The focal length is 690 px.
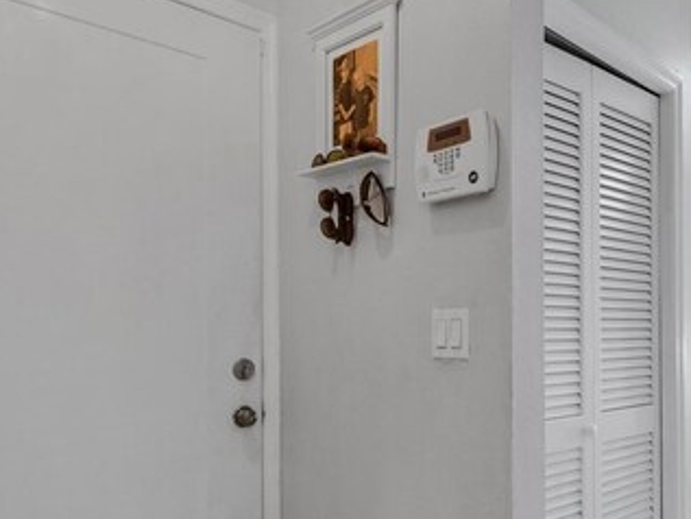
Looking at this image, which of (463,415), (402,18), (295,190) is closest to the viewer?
(463,415)

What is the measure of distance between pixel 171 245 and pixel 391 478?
0.88 metres

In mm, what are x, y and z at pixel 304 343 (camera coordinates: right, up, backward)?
(-111, -248, -2031)

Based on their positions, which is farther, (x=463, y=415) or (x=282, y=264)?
(x=282, y=264)

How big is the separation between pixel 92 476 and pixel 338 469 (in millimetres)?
616

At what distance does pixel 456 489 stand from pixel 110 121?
1.29 m

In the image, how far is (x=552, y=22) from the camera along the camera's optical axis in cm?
178

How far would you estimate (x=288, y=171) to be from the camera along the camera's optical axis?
214 centimetres

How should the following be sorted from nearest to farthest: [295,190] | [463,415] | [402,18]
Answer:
[463,415] < [402,18] < [295,190]

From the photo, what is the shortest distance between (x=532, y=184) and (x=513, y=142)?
0.34ft

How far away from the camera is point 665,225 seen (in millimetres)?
2133

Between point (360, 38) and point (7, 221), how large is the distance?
3.18 ft

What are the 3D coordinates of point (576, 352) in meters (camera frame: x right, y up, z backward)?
(0.65, -0.26, -1.84)

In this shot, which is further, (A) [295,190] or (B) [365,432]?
(A) [295,190]

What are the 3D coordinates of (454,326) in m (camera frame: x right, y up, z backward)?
(0.25, -0.15, -1.54)

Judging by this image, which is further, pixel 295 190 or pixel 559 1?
pixel 295 190

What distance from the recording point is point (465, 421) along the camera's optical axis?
59.0 inches

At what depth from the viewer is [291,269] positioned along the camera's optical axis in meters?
2.10

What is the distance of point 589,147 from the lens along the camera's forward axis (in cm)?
194

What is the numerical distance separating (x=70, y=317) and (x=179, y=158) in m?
0.52

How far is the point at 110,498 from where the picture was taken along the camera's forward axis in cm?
185

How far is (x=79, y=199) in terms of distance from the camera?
189 centimetres

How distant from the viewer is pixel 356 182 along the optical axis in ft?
6.17
